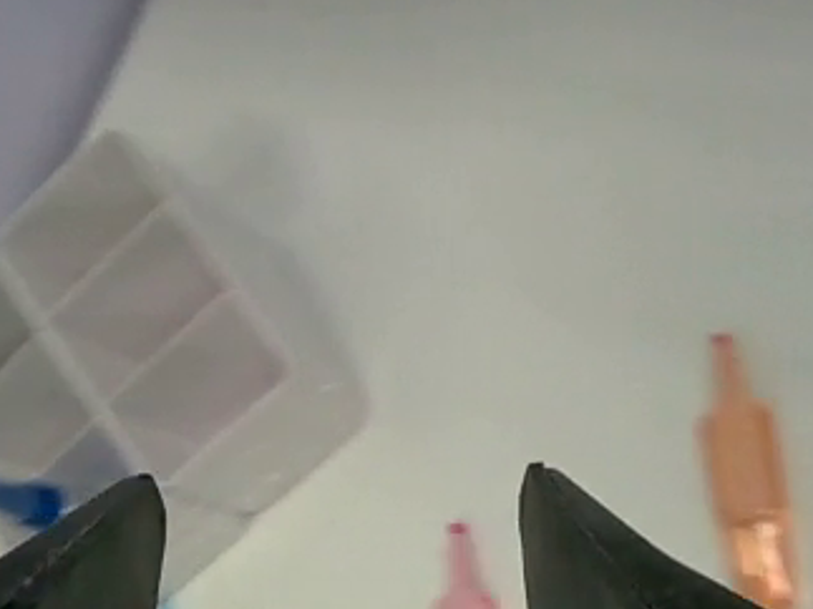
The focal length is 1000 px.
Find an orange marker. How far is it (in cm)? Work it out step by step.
Pixel: (741, 446)
Endpoints: (711, 483), (783, 468)
Size in the image = √((783 - 711)² + (483 - 468)²) = 74 px
Actual size ≈ 2.8 cm
Depth = focal length · actual size / size in the image = 1000 · 2.8 / 74 = 37.8 cm
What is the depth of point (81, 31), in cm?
75.0
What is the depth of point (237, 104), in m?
0.655
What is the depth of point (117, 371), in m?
0.519
